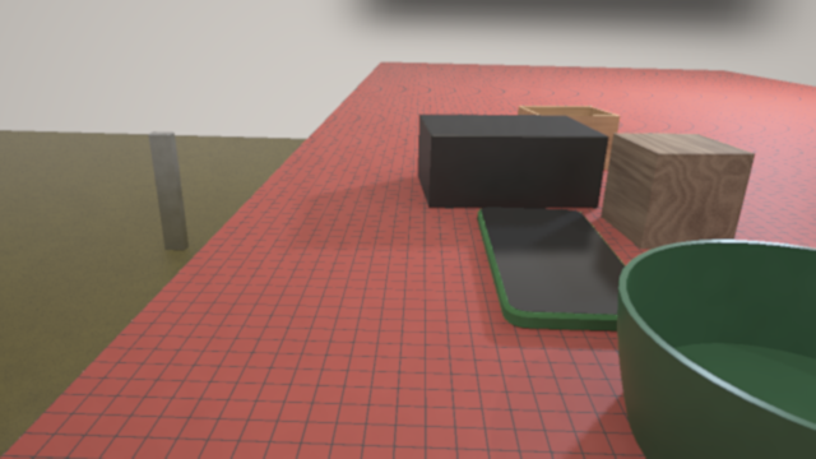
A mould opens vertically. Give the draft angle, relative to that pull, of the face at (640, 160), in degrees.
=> 0°
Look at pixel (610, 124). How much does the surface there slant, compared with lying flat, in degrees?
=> 90°
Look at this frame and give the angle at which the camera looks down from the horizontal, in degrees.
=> 21°
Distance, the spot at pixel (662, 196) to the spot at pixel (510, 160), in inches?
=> 4 inches
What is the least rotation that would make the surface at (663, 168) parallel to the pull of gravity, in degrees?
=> 0°
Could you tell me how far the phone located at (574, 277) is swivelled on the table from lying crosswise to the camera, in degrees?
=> 89°
